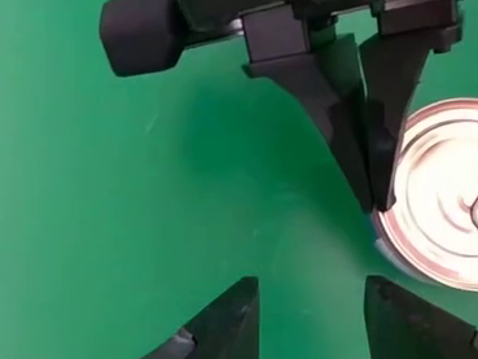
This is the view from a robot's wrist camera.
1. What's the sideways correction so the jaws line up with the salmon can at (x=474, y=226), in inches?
3.0 in to the right
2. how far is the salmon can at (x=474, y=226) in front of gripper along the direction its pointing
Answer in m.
approx. 0.072 m
